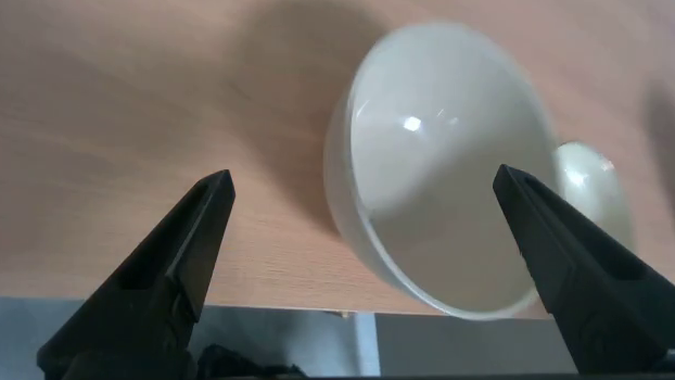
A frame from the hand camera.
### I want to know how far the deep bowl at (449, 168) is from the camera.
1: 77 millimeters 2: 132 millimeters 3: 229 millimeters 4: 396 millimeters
3

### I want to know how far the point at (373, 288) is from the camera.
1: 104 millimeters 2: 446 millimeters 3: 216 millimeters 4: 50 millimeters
3

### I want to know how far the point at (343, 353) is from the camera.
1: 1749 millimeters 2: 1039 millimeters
2

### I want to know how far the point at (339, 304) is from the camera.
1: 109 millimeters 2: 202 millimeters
2

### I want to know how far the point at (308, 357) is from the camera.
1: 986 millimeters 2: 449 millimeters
1

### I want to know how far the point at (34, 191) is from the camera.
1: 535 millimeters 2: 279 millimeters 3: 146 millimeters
3

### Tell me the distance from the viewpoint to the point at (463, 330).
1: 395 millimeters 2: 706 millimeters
2

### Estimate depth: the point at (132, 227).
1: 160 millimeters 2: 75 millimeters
1

